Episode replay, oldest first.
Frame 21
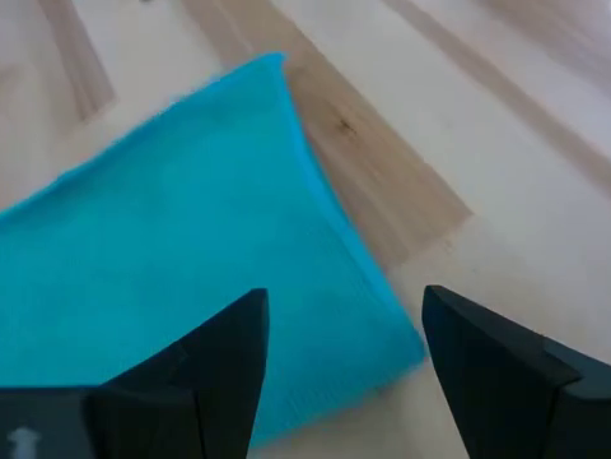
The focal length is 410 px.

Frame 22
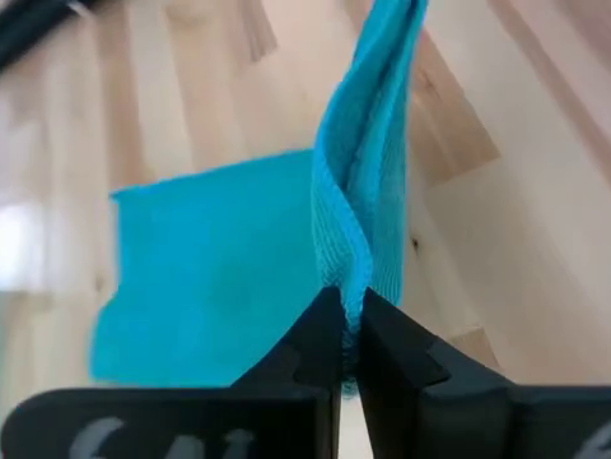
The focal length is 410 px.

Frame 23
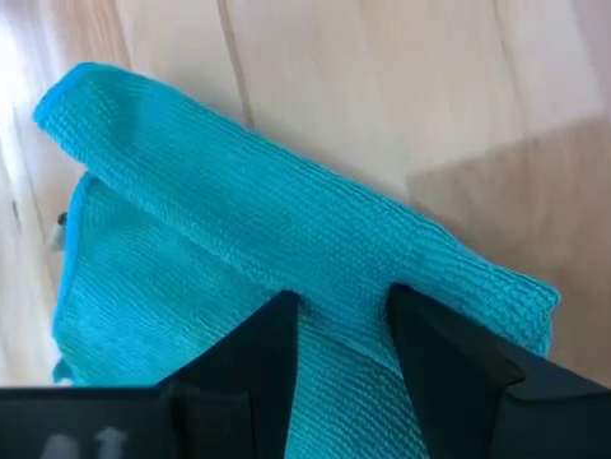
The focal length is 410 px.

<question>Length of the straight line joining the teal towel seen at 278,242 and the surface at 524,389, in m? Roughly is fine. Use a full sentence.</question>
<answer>A straight line from the teal towel seen at 278,242 to the surface at 524,389 would be 0.06 m long.</answer>
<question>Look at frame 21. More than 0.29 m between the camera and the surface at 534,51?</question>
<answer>no</answer>
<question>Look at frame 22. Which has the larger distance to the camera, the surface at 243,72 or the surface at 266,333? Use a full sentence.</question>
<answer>Of the surface at 243,72 and the surface at 266,333, the more remote from the camera is the surface at 243,72.</answer>
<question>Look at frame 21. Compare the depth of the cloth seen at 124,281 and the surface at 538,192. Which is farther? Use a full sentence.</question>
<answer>Seen from the camera, of the cloth seen at 124,281 and the surface at 538,192 the further one is the cloth seen at 124,281.</answer>
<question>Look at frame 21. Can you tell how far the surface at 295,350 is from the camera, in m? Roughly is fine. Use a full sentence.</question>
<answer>By my estimate, the surface at 295,350 is 0.13 m from the camera.</answer>
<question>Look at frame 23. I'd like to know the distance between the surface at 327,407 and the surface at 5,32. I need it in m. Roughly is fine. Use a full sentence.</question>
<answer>The surface at 5,32 lies at a distance from the surface at 327,407 of about 0.17 m.</answer>
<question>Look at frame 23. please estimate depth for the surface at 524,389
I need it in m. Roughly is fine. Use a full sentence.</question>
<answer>By my estimate, the surface at 524,389 is 0.06 m from the camera.</answer>
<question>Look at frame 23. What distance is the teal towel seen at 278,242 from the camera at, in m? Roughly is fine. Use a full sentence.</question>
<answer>Looking through the camera, the teal towel seen at 278,242 is about 0.10 m away.</answer>
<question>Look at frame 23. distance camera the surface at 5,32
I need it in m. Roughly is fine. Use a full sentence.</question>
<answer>The distance from the camera to the surface at 5,32 is 0.15 m.</answer>
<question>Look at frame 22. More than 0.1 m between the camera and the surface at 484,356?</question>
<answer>yes</answer>
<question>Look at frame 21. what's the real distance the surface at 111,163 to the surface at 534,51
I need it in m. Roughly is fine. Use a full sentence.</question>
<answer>In the real scene, the surface at 111,163 and the surface at 534,51 are separated by 0.18 m, point to point.</answer>
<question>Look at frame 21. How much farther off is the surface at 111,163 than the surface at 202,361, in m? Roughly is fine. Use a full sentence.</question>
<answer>The depth of the surface at 111,163 exceeds that of the surface at 202,361 by 0.12 m.</answer>
